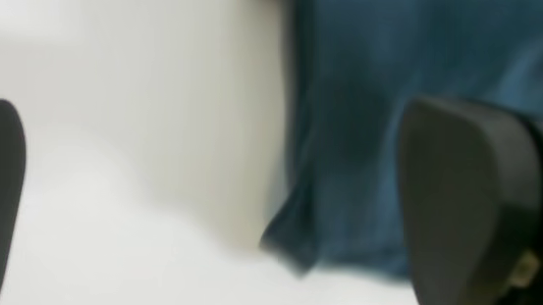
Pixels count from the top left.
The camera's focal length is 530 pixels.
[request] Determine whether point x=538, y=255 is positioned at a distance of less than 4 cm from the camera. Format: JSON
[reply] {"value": false}
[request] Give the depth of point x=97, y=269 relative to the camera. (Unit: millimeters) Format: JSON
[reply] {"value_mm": 165}
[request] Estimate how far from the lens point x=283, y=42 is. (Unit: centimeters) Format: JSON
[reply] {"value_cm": 16.5}
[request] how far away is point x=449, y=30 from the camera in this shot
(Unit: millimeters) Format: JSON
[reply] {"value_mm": 164}
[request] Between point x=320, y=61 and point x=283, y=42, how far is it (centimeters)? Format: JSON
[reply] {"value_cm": 1.3}
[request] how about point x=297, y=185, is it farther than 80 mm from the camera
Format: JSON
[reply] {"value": true}
